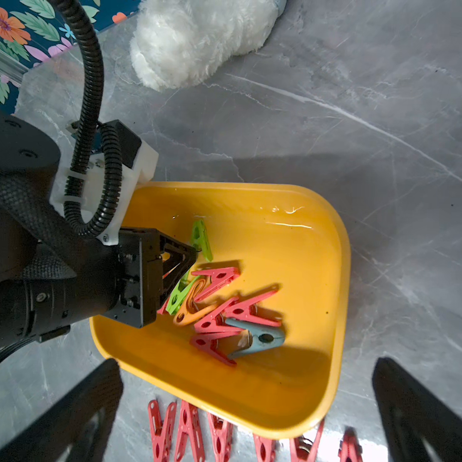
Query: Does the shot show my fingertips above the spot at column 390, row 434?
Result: yes
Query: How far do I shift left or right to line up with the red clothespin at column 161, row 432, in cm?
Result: left by 8 centimeters
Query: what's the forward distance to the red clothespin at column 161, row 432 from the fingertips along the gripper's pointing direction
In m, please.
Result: 0.08 meters
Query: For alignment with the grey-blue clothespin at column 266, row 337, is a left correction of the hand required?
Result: no
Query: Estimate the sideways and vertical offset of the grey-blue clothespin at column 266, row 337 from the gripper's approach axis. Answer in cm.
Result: right by 2 centimeters; down by 10 centimeters
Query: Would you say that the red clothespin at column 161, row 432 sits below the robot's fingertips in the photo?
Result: yes
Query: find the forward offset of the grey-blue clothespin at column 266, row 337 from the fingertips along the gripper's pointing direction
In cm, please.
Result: 11 centimeters
